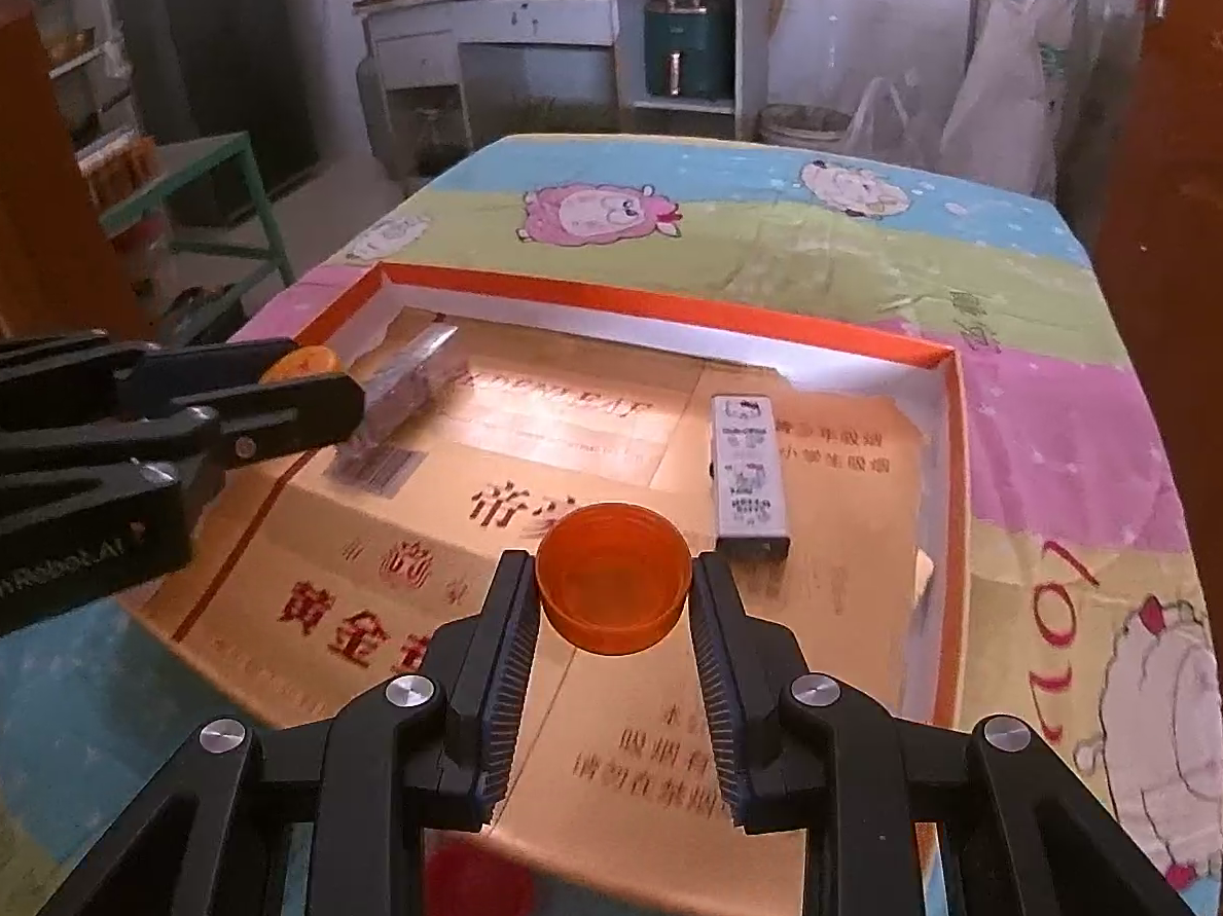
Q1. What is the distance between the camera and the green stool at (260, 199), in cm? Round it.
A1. ~141 centimeters.

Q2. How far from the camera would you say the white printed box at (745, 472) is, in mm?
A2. ~222 millimeters.

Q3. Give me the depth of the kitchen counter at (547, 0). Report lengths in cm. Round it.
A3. ~140 centimeters.

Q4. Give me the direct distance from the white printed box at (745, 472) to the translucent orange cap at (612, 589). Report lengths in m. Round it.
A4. ~0.11 meters.

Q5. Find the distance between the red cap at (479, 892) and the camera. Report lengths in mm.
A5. ~129 millimeters.

